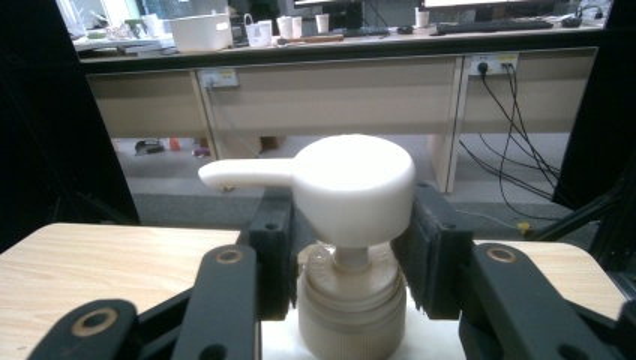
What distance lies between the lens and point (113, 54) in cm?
161.6

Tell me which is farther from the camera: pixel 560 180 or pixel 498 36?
pixel 560 180

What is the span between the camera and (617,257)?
110.0 centimetres

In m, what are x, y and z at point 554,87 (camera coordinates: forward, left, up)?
(1.327, -0.970, 0.378)

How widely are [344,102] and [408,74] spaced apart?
0.307 metres

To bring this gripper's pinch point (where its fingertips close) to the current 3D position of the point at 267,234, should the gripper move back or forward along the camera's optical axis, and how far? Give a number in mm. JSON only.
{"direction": "back", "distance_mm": 42}

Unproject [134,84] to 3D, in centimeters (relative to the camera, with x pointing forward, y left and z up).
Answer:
(162.2, 91.7, 47.6)

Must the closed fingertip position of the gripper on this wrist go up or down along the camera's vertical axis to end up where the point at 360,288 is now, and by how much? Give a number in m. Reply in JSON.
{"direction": "down", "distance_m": 0.019}

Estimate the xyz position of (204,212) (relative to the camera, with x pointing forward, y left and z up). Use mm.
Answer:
(1694, 586, -169)

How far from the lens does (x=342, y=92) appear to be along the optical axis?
4.896ft

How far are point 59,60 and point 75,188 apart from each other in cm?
50.6

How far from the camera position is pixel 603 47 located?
0.911m

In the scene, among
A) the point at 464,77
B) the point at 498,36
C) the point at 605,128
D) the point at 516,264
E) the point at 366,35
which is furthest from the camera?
the point at 366,35

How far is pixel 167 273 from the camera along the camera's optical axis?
40.8 centimetres

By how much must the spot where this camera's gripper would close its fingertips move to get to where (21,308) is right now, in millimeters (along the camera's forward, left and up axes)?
(267, 355, -144)

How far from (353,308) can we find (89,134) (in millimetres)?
1415

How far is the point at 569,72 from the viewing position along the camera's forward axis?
1.292m

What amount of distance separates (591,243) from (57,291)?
1.539 meters

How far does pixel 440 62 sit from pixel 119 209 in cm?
148.7

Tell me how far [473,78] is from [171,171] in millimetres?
1802

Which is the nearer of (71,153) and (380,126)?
(71,153)

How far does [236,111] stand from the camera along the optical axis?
161.2cm

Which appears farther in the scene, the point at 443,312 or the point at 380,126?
the point at 380,126

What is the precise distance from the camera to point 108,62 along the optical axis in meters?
1.042

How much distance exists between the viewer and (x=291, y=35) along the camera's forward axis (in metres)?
1.652

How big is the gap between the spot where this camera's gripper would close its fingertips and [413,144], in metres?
2.156

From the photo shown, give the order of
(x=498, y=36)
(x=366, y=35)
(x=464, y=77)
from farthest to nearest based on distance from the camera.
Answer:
(x=366, y=35) → (x=464, y=77) → (x=498, y=36)
